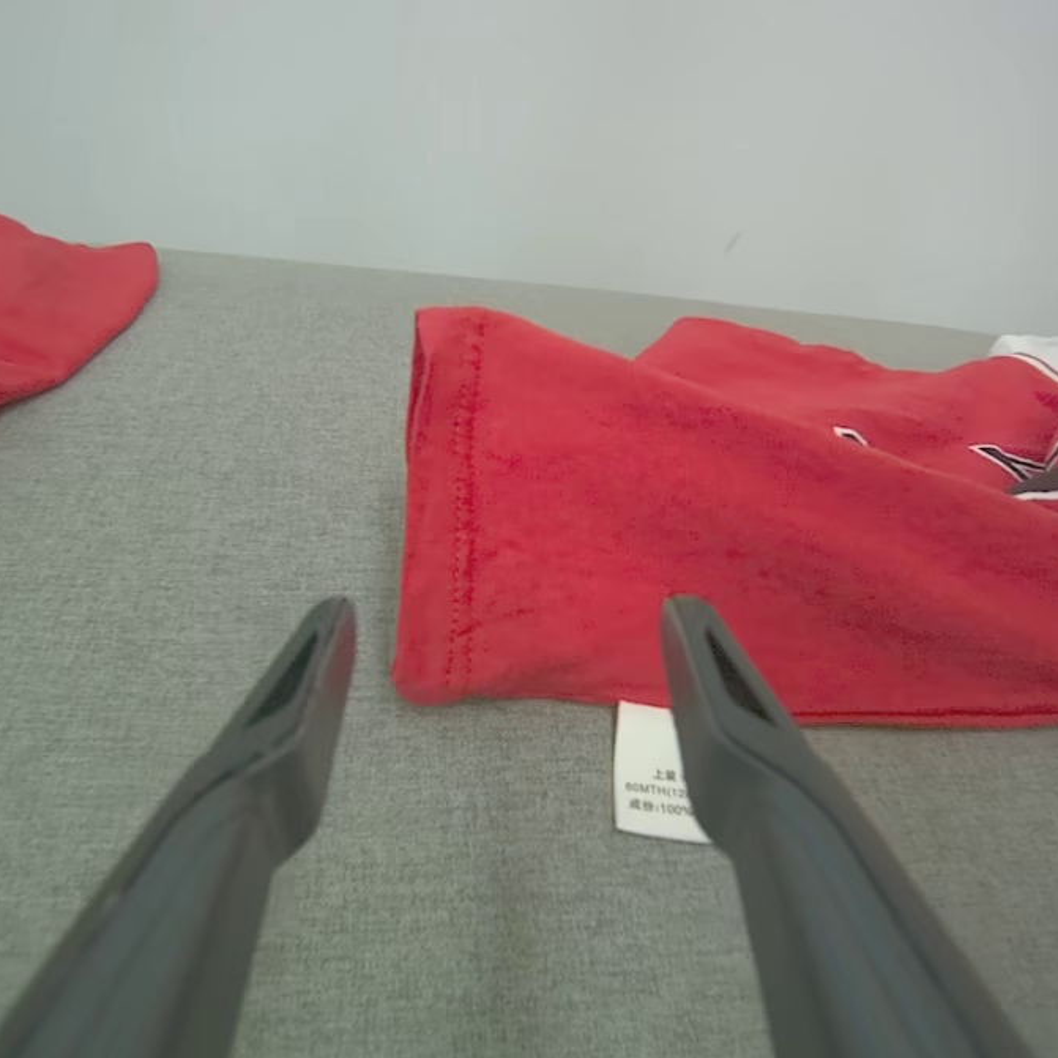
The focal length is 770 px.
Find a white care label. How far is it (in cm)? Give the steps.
Location: (655, 806)
Edges: (622, 704), (664, 838)
Size in pixels = sqrt((664 - 622)^2 + (838 - 704)^2) = 140 px
Actual size ≈ 3.1 cm
Depth = focal length * actual size / size in pixels = 770 * 3.1 / 140 = 17.1 cm
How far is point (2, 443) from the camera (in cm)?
22.9
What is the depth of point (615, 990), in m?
0.14
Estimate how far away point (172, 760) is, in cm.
16.2
